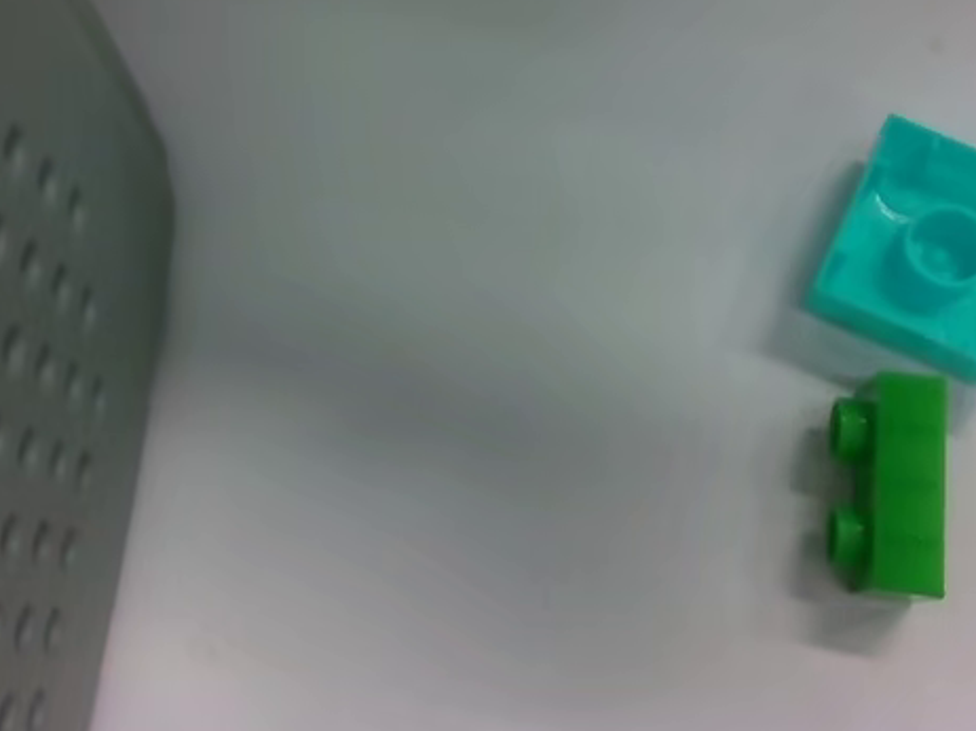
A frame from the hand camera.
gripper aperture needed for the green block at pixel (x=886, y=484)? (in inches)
About 0.6 in, judging by the image.
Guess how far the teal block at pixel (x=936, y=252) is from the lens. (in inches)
I'd estimate 7.8 in.
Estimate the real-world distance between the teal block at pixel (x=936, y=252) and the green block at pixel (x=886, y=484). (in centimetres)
It comes to 3.9 cm.
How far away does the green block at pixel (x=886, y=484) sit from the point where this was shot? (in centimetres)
It's about 18.4 cm away.
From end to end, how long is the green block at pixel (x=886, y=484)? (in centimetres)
Roughly 3.2 cm at its longest.
